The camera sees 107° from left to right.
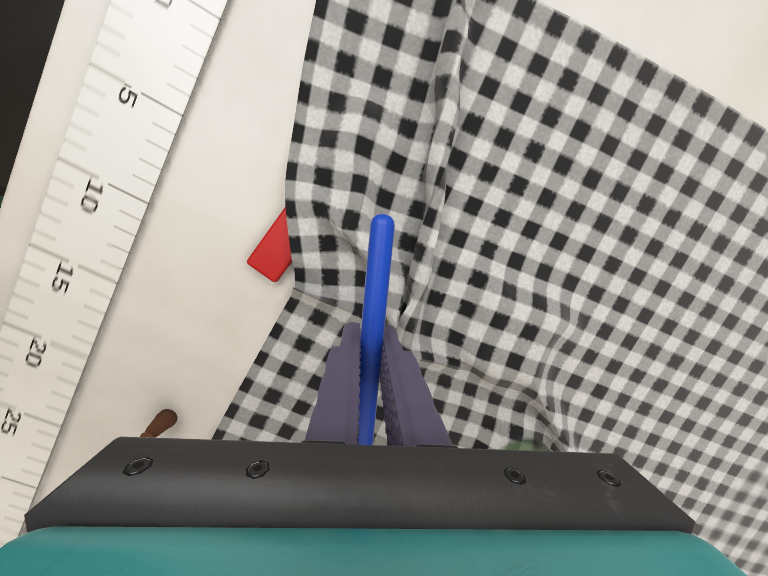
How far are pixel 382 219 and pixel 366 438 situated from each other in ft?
0.431

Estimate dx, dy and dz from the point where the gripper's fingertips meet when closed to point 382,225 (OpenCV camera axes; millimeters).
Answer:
(10, -71, -49)

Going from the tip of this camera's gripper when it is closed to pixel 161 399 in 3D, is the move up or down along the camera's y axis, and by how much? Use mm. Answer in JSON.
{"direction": "down", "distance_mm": 82}

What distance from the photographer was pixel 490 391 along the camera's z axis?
1.069 feet

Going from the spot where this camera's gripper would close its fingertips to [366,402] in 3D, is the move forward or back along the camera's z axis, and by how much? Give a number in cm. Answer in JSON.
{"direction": "back", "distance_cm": 3.5}

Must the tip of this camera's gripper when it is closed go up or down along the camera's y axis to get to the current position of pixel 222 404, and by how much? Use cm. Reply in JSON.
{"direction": "down", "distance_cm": 9.0}

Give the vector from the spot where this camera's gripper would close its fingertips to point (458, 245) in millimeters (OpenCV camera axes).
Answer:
(88, -81, 86)

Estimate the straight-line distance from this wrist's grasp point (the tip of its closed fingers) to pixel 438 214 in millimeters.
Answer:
130

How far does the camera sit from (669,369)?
34.0 centimetres

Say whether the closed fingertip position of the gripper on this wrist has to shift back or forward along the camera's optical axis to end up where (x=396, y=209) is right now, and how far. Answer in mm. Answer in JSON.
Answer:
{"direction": "forward", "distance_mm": 75}

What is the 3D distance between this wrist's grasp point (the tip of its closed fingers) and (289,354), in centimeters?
13.6

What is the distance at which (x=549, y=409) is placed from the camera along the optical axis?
317mm

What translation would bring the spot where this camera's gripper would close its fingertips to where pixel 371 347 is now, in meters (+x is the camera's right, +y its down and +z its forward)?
(0.004, -0.002, -0.040)

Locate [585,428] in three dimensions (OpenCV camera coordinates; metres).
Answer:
(0.247, 0.172, 0.347)

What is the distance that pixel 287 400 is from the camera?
1.024 ft

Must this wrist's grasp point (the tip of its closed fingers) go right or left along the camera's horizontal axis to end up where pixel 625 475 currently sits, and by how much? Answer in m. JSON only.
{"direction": "right", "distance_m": 0.071}

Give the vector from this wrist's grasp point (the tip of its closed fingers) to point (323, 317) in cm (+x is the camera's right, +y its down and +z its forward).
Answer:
(-5.2, -0.6, 9.1)

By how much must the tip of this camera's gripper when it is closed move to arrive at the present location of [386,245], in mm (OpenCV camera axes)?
(12, -61, -47)
